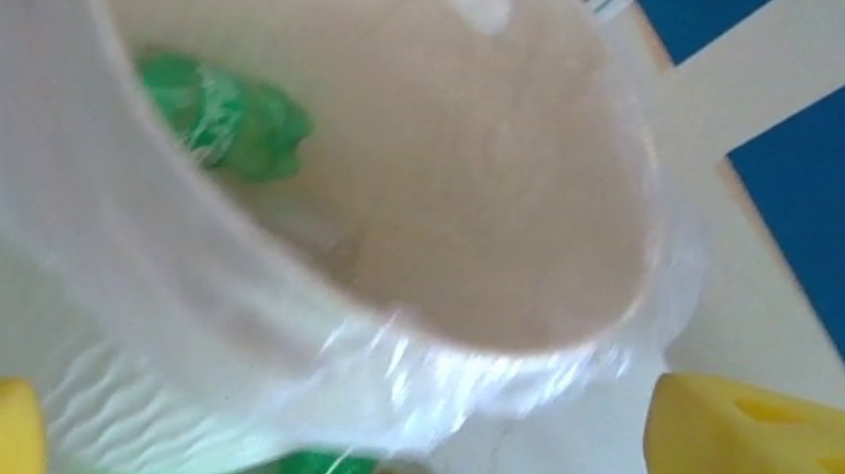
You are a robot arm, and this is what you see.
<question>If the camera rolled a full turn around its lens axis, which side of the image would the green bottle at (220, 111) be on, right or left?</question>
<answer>Left.</answer>
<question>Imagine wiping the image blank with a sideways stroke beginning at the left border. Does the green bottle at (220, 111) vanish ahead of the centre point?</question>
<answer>Yes.</answer>
